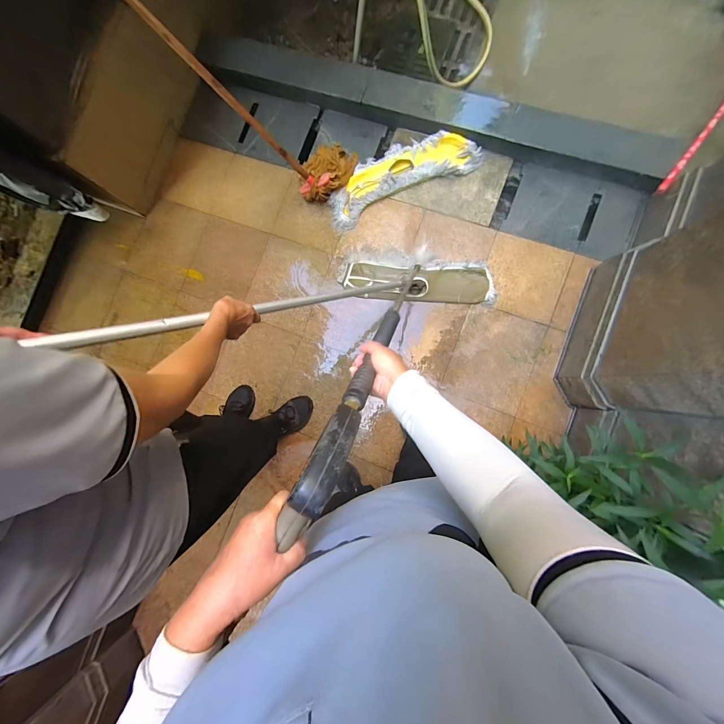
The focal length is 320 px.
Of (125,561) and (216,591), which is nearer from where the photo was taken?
(216,591)

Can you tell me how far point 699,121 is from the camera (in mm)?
1399

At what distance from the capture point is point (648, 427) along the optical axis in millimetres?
836

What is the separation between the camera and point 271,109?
1458 mm

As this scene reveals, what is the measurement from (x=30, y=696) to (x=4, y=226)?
1.856 metres

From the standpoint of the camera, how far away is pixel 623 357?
2.937 ft

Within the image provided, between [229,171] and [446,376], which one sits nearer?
[446,376]

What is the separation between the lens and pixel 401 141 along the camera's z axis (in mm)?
1346

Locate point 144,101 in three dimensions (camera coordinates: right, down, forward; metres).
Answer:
(-0.904, -1.082, 1.322)

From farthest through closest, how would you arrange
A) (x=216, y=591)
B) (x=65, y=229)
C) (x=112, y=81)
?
(x=65, y=229), (x=112, y=81), (x=216, y=591)

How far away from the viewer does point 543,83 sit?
73.00 inches

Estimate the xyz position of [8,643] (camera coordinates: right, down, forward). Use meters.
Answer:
(-0.334, 0.266, 0.301)

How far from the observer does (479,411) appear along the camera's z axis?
1.220 metres

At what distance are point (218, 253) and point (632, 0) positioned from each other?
2.319m

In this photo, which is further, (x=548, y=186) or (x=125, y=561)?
(x=548, y=186)

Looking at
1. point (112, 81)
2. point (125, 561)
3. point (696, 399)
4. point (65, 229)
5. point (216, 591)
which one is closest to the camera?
point (216, 591)

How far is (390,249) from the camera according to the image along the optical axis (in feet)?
4.292

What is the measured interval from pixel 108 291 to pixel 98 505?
4.805 feet

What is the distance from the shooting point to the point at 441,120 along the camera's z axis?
1.288m

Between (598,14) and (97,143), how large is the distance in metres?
2.442

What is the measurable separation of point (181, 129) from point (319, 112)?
66.0 centimetres

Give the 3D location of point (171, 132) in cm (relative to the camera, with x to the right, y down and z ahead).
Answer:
(-87.6, -105.2, 146.3)

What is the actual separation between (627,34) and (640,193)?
1138mm
